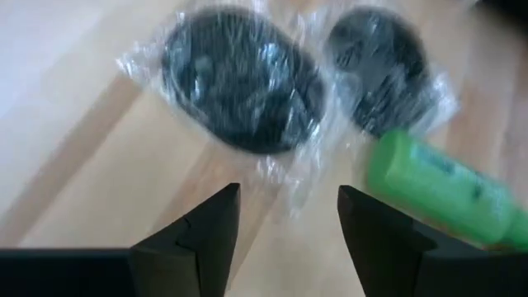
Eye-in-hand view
The distance separating the wrapped dark disc at [240, 78] from the fingertips is 7.2 cm.
The straight-line distance between the gripper tips and the green bottle at [441, 194] is 9.1 cm.
